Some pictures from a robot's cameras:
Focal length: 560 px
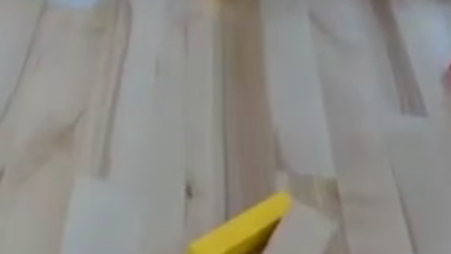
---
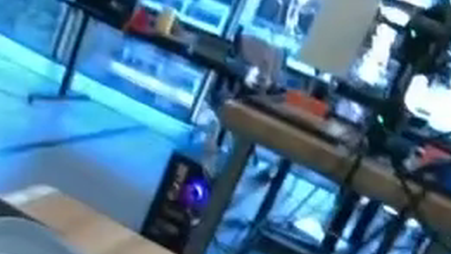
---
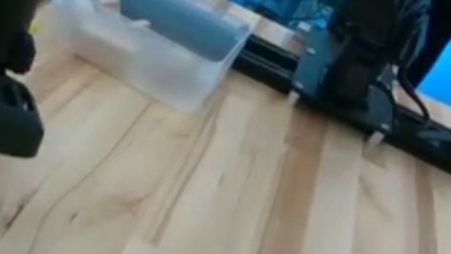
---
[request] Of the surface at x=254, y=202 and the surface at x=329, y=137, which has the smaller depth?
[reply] the surface at x=254, y=202
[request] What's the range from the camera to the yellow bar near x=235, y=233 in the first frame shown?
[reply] 312 millimetres
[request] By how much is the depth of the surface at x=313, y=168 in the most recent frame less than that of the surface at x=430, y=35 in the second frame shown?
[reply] 892 millimetres
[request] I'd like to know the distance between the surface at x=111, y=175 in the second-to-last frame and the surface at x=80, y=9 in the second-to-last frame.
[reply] 1462 millimetres
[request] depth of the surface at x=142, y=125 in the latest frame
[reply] 529 millimetres
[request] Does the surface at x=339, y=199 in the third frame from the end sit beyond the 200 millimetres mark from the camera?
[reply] yep
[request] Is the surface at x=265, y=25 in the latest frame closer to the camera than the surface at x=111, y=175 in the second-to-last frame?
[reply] yep
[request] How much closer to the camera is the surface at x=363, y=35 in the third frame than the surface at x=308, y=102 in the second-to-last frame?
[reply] 1311 millimetres
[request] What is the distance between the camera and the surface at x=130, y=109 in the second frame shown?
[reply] 4582 millimetres
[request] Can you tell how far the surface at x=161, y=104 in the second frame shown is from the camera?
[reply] 4563 millimetres
